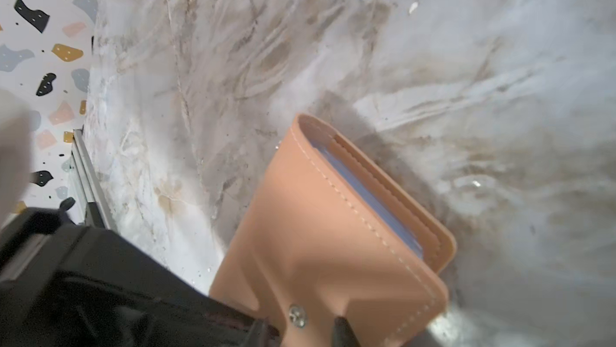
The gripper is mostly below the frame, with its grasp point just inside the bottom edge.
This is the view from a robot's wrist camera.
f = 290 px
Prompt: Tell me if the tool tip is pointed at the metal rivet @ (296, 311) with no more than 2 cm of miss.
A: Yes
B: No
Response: A

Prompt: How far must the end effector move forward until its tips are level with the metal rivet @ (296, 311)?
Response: 1.5 cm.

